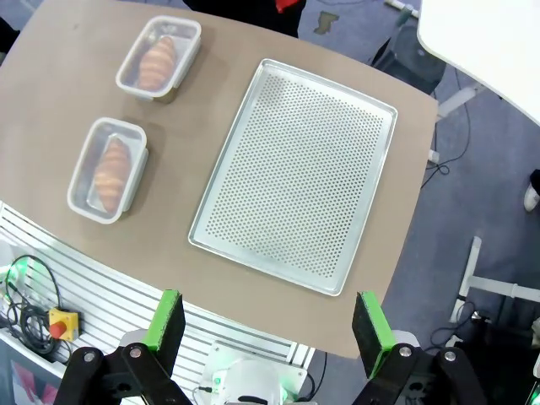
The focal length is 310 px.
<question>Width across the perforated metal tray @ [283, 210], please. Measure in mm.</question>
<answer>308</answer>
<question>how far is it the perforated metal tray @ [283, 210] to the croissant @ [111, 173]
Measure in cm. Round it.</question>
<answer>34</answer>
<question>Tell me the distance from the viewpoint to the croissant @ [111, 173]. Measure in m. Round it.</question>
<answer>0.54</answer>
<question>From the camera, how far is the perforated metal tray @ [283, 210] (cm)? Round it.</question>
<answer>58</answer>
